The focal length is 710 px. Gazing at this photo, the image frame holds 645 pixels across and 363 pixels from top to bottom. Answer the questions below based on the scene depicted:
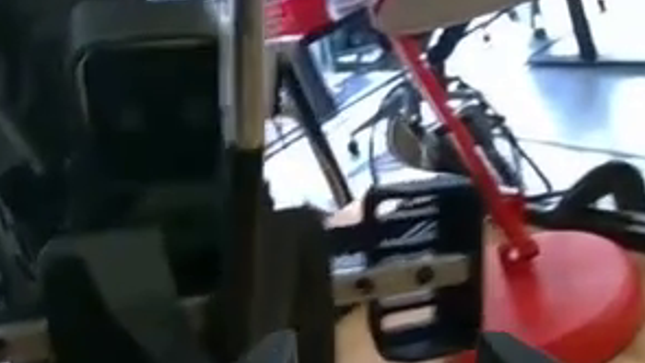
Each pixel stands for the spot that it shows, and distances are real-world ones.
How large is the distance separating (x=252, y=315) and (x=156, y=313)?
0.073 feet

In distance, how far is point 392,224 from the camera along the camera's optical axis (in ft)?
0.72

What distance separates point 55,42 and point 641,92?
112.25 inches

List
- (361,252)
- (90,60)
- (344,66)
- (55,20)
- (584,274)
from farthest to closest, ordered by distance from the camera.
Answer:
(344,66) > (584,274) > (55,20) > (361,252) > (90,60)

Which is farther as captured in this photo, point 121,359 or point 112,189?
point 112,189

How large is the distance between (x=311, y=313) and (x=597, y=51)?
3310mm

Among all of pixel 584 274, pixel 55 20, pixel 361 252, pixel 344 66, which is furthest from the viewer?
pixel 344 66

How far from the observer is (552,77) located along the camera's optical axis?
128.78 inches

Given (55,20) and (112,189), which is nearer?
(112,189)

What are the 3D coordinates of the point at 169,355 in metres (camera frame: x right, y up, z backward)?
(-0.033, -0.038, -0.153)

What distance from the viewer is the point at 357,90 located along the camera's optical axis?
3035 mm

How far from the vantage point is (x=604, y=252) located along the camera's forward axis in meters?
0.49

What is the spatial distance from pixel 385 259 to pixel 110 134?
87 mm

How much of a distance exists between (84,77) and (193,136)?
0.109 feet

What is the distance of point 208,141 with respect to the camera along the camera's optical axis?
0.21 m

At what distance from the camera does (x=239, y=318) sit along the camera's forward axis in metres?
0.16

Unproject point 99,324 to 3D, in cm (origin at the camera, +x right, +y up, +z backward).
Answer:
(-5.3, -3.4, -16.6)

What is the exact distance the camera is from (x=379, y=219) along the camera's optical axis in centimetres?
21.8

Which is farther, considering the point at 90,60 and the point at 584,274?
the point at 584,274

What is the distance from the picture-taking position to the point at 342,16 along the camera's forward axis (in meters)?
2.28

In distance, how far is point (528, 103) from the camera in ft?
10.20

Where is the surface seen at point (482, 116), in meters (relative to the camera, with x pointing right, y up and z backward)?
(0.496, 0.197, -2.223)

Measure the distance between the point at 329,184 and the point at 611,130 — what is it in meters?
1.04
